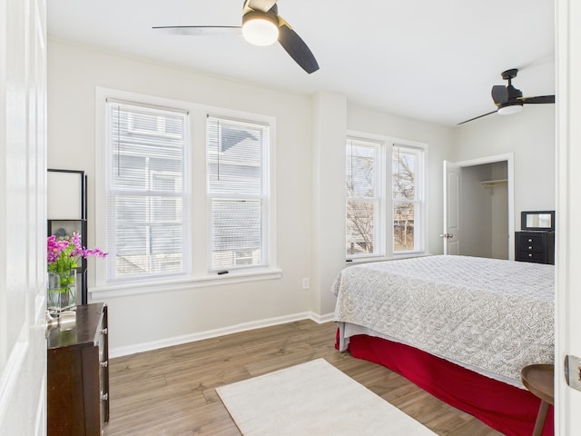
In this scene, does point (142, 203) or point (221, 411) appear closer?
point (221, 411)

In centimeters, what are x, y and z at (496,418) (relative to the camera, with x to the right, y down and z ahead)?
(123, 120, 187)

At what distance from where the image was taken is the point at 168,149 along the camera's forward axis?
10.3ft

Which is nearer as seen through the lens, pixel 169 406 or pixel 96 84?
pixel 169 406

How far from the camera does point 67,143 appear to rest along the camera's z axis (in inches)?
105

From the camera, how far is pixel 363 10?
230 cm

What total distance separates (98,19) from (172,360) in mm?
2840

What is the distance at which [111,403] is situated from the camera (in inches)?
83.9

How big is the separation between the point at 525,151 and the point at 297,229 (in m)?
3.44

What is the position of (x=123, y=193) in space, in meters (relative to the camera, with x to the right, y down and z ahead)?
(-1.56, -0.23, 2.91)

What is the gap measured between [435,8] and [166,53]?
2287 mm

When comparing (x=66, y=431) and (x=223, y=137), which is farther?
(x=223, y=137)

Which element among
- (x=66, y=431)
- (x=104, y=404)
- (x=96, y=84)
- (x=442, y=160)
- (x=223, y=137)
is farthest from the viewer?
(x=442, y=160)

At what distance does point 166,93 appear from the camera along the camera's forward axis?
122 inches

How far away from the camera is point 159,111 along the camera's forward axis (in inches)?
121

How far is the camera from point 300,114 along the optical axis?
3.88 metres

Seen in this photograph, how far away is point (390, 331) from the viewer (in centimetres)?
242

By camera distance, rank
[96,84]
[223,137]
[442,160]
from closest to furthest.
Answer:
[96,84], [223,137], [442,160]

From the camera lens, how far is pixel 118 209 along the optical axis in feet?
9.55

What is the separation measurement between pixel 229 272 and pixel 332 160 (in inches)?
72.4

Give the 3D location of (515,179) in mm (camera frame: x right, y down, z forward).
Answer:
(3242, -557, 4484)

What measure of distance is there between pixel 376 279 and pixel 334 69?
2.18 metres

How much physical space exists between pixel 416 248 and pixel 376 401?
11.0ft
